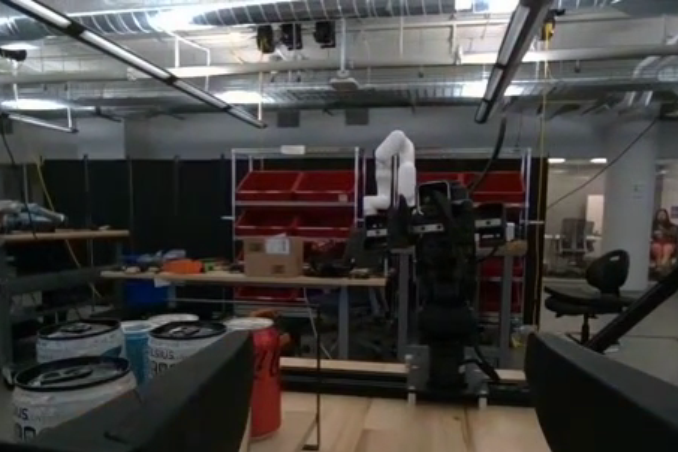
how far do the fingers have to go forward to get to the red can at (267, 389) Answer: 34.1 centimeters.
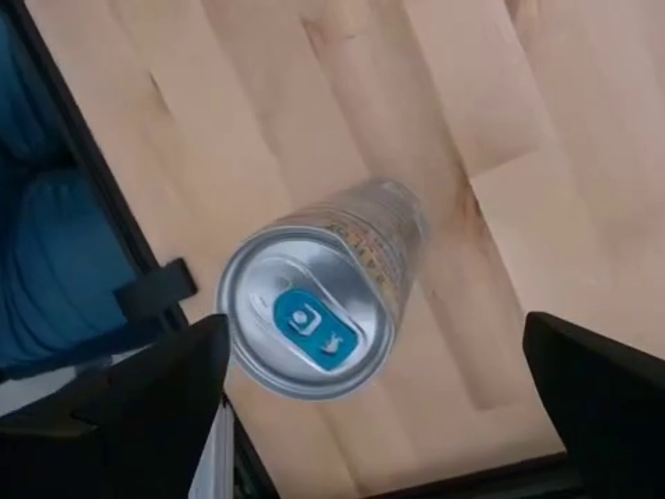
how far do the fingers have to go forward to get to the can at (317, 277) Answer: 1.2 centimeters.
